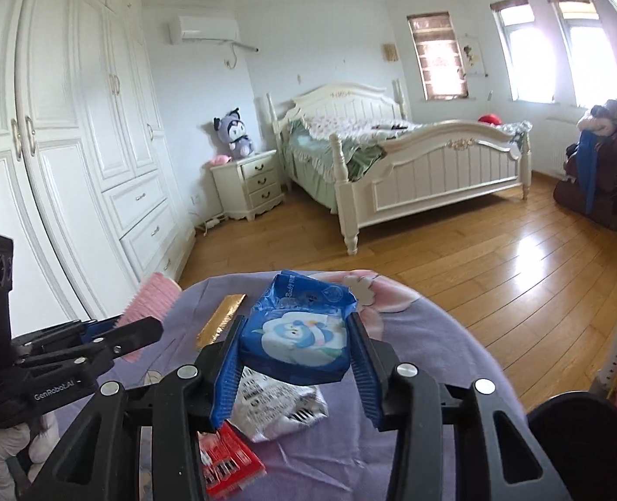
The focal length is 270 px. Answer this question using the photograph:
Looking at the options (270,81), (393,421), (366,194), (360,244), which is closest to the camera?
(393,421)

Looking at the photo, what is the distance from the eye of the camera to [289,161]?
280.8cm

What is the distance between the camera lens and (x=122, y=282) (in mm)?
939

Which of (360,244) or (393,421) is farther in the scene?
(360,244)

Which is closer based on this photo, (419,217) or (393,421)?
(393,421)

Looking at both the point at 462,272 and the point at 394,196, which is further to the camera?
the point at 394,196

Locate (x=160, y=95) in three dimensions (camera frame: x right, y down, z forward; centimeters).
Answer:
(-140.0, -149.9, 196.3)

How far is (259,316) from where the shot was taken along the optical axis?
0.387 ft

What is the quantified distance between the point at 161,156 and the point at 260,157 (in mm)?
1054

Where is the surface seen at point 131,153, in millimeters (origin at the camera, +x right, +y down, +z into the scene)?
(-1041, -586, 1259)

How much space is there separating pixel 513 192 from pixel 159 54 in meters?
3.728

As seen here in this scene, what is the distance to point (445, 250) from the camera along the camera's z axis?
4.643ft

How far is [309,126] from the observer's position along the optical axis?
9.478 ft

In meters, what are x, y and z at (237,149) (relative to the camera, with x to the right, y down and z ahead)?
(-0.734, -1.060, 2.589)

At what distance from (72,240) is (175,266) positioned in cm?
104.0

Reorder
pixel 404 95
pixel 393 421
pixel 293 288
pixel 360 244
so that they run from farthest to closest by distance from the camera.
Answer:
1. pixel 404 95
2. pixel 360 244
3. pixel 293 288
4. pixel 393 421

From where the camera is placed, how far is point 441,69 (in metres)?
2.830

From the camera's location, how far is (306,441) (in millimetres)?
184

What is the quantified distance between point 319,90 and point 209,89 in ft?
4.515

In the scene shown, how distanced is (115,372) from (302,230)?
6.121ft

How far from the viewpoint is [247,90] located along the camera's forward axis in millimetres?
2783

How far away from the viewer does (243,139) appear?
2.631 meters

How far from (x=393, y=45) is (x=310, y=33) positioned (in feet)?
4.046
